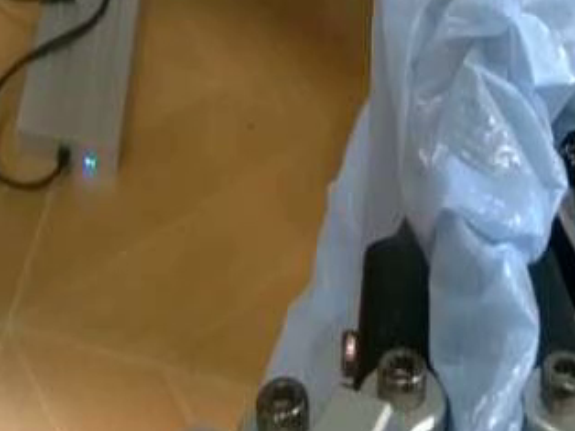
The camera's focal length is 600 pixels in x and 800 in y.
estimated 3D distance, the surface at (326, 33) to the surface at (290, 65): 108 millimeters.
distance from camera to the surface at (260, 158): 1055 millimeters.
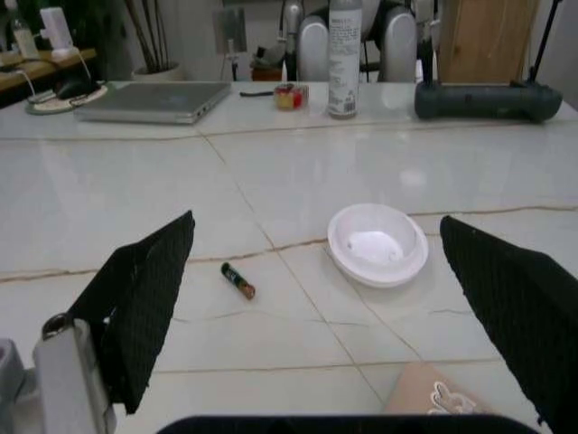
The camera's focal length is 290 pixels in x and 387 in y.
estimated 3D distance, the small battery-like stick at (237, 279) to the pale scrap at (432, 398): 171 millimeters.
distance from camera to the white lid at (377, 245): 292 millimeters.
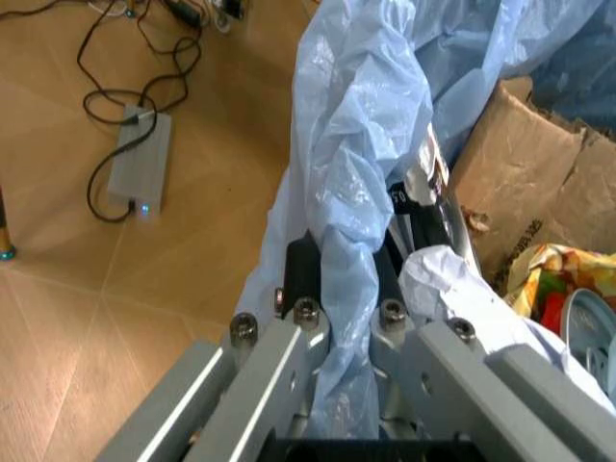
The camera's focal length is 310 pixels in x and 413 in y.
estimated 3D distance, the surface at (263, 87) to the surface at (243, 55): 145 millimeters.
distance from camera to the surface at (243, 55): 1326 millimeters.
